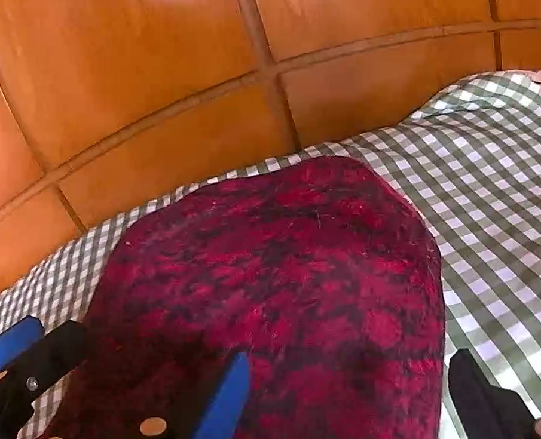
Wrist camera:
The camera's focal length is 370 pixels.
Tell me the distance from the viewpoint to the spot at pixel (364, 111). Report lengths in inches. Its depth is about 23.4 inches.
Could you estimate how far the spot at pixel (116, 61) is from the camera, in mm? It's roughly 494 millimetres from the lens.
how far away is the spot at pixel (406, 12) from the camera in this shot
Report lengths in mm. Looks like 499 millimetres.
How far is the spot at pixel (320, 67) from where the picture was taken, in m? Looks like 0.545 metres.
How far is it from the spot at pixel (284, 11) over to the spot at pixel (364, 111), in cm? Approximately 21.9 centimetres.
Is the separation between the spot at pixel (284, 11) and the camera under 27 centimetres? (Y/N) N
